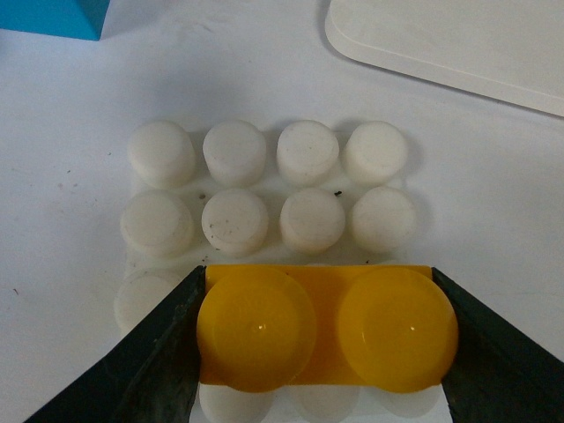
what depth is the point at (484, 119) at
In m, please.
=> About 0.190 meters
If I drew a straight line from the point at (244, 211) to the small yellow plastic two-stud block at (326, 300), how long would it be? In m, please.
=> About 0.059 meters
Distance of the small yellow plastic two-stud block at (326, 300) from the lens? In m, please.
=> About 0.088 meters
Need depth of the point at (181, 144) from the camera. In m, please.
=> About 0.142 meters
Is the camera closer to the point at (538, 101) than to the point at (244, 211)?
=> No
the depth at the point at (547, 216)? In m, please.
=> About 0.178 meters
